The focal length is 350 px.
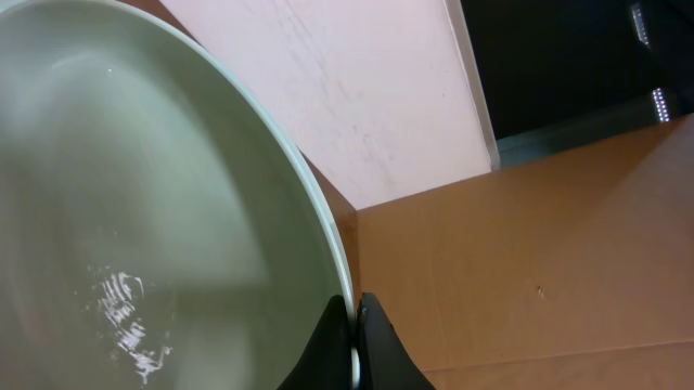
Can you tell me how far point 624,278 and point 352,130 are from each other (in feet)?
1.901

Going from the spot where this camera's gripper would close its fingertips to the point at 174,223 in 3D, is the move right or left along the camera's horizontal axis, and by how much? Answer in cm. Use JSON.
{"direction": "left", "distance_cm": 5.2}

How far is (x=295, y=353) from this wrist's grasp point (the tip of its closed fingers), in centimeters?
2.6

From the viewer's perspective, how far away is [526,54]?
707mm

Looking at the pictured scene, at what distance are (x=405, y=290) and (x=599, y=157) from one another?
1.766 ft

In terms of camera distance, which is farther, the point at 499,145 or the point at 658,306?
the point at 499,145

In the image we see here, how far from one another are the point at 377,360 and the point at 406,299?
773 mm

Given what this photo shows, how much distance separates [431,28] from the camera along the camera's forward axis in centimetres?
57.7

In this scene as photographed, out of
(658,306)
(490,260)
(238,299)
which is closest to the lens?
(238,299)

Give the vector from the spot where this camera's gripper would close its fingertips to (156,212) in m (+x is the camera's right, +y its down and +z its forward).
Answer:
(-0.057, -0.029, 0.012)

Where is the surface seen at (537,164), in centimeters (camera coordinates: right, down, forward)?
(47.2, -7.2, 85.4)

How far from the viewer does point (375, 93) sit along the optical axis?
0.667m

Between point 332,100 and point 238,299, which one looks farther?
point 332,100

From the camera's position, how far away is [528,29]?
0.668 metres

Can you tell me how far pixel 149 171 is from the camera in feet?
0.341

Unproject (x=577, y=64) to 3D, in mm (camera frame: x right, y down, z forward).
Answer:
(495, -274, 739)

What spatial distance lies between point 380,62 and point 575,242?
1.741ft

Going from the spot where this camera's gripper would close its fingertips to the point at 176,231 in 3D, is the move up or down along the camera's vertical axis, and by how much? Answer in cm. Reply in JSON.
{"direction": "up", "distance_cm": 2.3}

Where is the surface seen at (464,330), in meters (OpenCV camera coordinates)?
(0.242, 0.275, 0.701)

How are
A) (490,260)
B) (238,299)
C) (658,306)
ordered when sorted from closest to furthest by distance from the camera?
(238,299)
(658,306)
(490,260)

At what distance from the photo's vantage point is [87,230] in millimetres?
115

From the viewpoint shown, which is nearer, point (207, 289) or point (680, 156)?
point (207, 289)

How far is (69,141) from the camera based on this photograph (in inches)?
4.20

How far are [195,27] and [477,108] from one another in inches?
21.47

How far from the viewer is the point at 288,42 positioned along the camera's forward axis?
56.6 centimetres

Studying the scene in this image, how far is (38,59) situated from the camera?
0.101 meters

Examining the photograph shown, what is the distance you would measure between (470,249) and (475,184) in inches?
7.29
